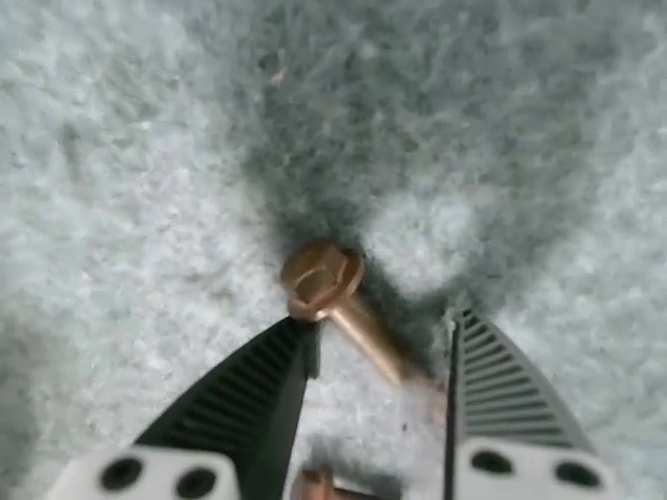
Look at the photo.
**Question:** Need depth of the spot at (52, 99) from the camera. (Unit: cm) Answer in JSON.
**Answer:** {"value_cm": 9.6}

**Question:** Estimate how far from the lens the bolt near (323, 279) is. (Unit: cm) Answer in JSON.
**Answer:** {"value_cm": 10.4}

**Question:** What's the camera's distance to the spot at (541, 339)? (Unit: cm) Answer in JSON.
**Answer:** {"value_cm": 11.3}

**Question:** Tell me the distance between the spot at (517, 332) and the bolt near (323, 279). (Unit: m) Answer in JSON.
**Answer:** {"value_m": 0.049}

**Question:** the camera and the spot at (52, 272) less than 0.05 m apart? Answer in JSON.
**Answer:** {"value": false}

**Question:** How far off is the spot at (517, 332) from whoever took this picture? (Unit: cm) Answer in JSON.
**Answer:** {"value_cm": 11.2}

